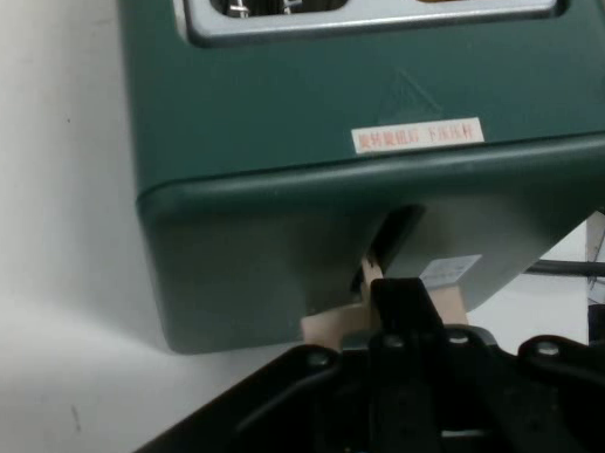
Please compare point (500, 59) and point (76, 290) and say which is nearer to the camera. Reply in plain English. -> Point (500, 59).
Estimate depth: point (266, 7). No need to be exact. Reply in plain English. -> Somewhere near 27 centimeters.
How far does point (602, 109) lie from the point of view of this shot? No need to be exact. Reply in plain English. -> Point (602, 109) sits about 17 centimeters away.
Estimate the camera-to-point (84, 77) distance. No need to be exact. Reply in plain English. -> The camera is 34 centimeters from point (84, 77).
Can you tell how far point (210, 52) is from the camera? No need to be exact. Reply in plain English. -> 16 centimeters or so.
